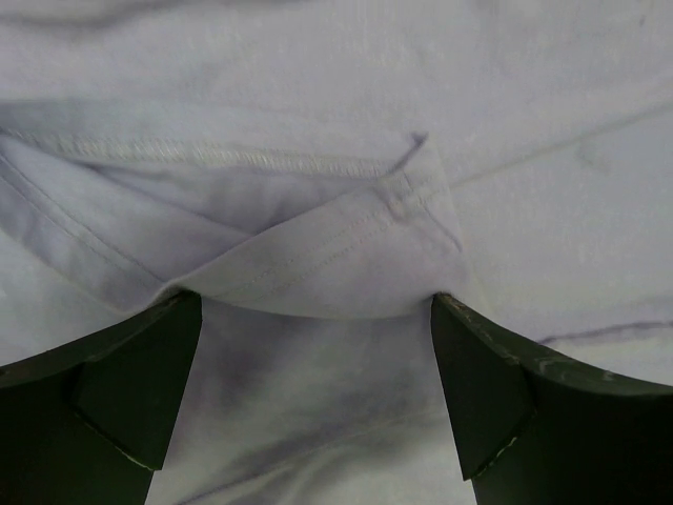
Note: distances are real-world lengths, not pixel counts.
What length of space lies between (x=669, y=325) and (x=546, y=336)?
6.9 centimetres

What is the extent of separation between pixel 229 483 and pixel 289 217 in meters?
0.12

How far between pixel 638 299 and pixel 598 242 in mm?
39

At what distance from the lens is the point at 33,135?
0.14 meters

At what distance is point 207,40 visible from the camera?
14.1cm

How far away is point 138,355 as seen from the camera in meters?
0.10

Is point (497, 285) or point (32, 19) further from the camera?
point (497, 285)

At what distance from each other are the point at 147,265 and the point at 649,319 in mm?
230

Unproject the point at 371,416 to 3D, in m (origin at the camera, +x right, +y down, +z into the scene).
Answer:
(0.019, 0.070, 0.180)

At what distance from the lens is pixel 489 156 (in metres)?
0.17

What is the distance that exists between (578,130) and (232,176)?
0.478 feet

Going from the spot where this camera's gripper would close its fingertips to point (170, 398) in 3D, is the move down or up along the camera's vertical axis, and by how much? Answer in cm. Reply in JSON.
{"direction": "down", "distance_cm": 2.6}

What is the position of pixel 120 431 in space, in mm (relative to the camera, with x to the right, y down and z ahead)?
(-48, 41, 95)

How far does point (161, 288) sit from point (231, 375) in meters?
0.05

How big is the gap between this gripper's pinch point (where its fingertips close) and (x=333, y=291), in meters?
0.01

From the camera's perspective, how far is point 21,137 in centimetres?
13.6

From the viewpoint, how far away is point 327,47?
14.9cm

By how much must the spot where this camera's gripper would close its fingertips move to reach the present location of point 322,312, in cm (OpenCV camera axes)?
(0.3, 0.6, 1.4)

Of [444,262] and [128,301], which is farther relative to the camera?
[444,262]

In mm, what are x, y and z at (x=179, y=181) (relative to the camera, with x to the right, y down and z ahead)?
(-54, -27, 148)

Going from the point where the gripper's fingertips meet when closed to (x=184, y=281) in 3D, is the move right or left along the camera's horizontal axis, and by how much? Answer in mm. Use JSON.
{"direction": "left", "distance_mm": 45}

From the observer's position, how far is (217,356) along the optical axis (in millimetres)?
163

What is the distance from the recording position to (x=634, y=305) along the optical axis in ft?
0.64

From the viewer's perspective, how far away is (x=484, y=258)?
0.18 m
